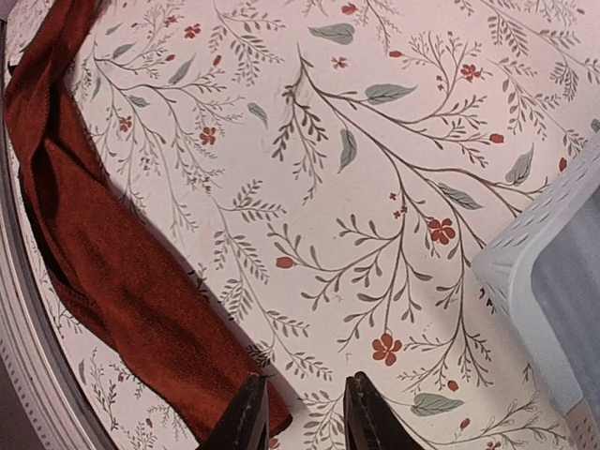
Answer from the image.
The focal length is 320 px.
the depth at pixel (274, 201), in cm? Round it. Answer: That's 19cm.
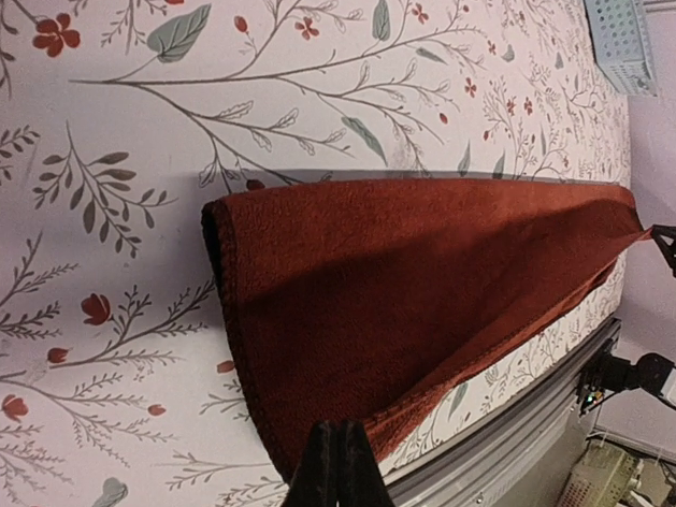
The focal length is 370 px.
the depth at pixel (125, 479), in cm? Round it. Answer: That's 12cm.
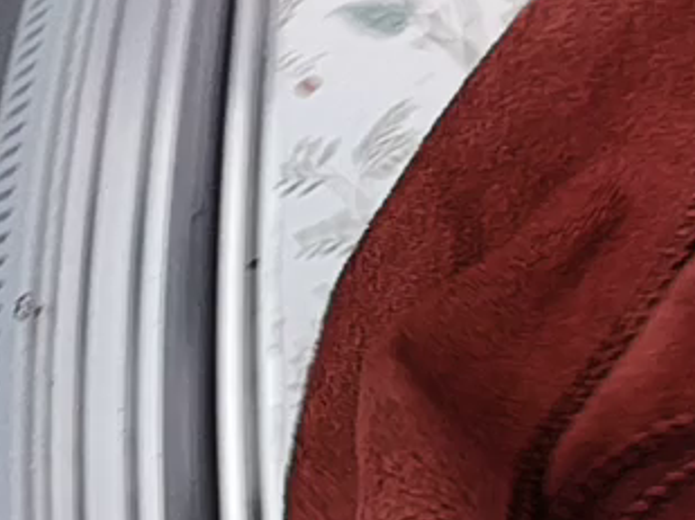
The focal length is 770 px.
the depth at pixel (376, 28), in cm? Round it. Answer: That's 25cm.
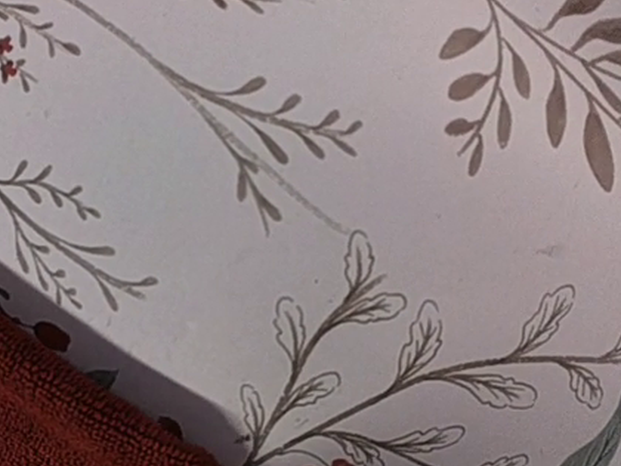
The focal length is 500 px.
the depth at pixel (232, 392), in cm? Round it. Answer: That's 9cm.
